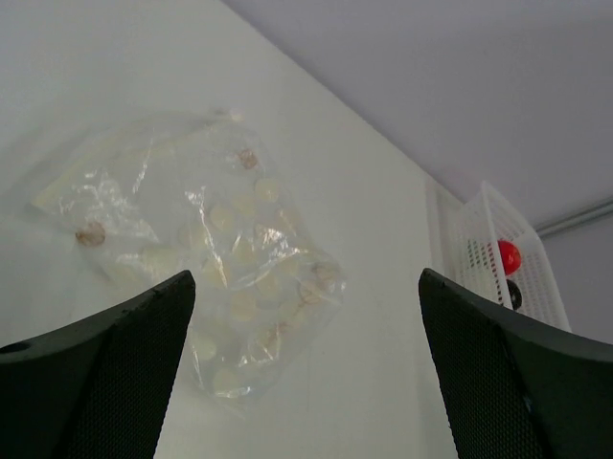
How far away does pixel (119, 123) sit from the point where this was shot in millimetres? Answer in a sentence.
That's 350 millimeters.
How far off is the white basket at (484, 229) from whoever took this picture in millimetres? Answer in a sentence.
The white basket at (484, 229) sits about 670 millimeters away.
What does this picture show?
A crumpled clear plastic bag with small pale round pieces lies on a white surface between two dark gripper fingers, with part of a white container at the right.
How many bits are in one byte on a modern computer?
Eight bits
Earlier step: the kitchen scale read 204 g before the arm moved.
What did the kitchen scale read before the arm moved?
204 g
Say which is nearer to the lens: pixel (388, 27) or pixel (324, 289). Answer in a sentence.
It looks like pixel (324, 289) is nearer.
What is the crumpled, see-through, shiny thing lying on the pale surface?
It is a clear plastic bag.
